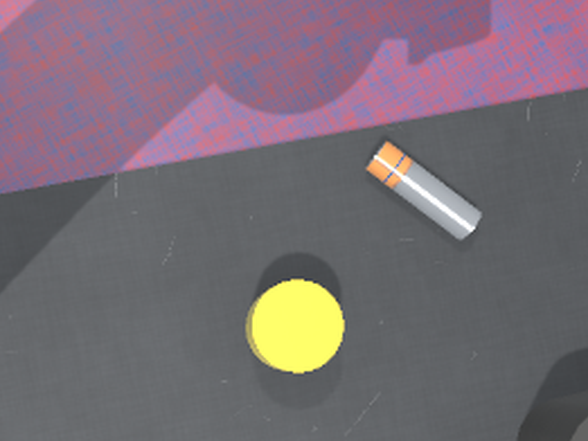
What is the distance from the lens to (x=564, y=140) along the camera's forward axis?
36.6 centimetres

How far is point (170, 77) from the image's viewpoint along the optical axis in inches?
13.71

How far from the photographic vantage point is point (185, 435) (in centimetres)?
32.4

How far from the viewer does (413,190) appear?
0.340 meters

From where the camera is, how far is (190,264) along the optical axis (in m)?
0.335

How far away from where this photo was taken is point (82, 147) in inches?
13.33

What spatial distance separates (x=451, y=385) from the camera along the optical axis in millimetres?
343

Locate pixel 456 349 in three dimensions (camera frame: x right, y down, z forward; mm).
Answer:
(69, 56, 345)

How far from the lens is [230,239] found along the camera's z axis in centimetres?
33.9
